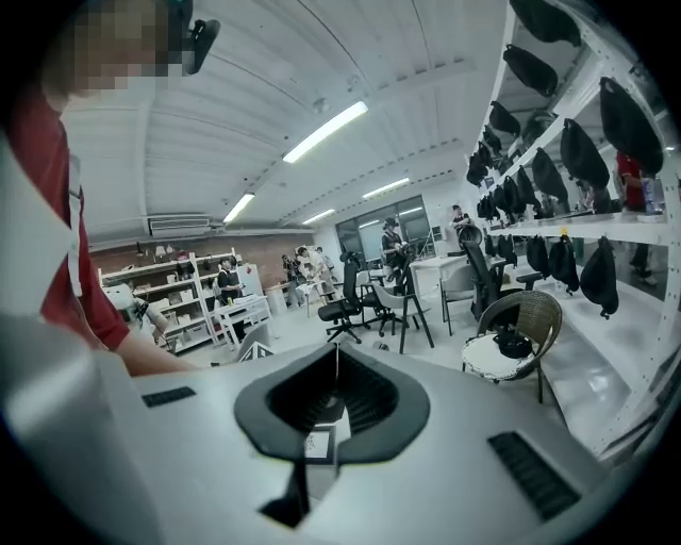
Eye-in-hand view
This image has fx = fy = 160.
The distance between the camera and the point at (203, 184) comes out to 2.09 meters.
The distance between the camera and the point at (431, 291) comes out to 3.08 meters.
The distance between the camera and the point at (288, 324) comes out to 3.29 meters.
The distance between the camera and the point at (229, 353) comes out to 2.21 meters.
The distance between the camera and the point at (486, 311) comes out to 0.84 meters.
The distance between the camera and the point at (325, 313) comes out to 2.05 meters.
